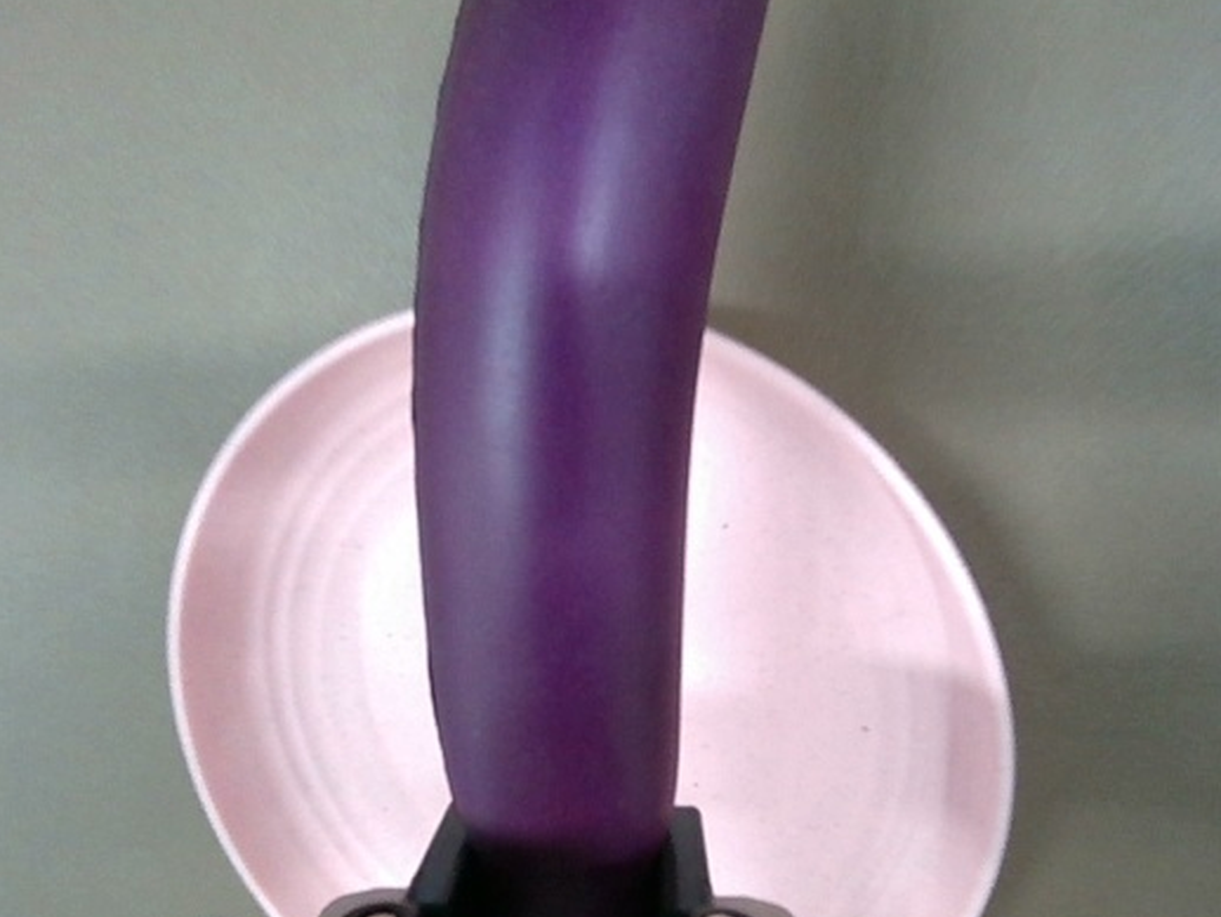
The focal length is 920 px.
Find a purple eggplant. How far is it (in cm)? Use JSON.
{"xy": [592, 100], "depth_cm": 9.6}
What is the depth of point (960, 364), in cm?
18.8
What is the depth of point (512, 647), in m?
0.12
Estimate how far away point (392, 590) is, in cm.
22.8
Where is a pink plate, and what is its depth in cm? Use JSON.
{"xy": [845, 736], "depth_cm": 20.7}
